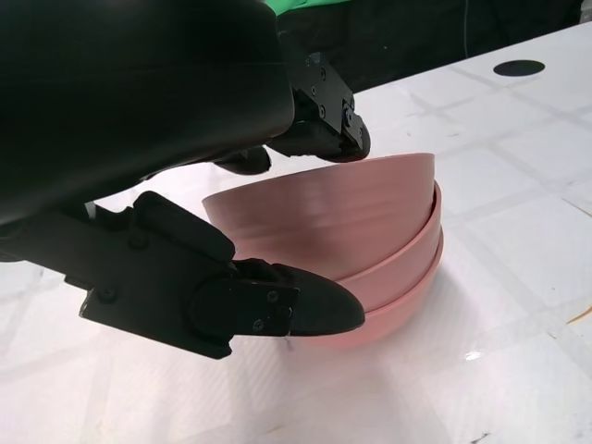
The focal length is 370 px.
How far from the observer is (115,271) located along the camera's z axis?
8.3cm

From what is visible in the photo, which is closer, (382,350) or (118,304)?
(118,304)

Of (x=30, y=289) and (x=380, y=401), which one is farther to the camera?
(x=30, y=289)

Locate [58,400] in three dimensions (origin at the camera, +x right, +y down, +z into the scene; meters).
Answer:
(-0.156, 0.115, 0.233)

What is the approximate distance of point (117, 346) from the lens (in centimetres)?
25.8

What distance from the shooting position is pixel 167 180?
0.436 metres

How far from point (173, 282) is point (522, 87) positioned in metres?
0.488

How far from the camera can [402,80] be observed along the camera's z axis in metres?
0.529

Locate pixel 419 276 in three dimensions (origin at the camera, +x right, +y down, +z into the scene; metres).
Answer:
(0.060, 0.027, 0.185)

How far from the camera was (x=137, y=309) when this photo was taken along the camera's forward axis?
8.8 centimetres

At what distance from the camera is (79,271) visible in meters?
0.080

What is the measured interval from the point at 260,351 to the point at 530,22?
2.751ft

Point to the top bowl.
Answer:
(342, 204)

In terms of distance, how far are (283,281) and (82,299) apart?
266 mm

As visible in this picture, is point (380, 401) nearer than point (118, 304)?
No

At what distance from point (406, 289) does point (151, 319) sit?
128 millimetres

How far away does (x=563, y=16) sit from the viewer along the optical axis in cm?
72.8

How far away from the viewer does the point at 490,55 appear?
533 mm
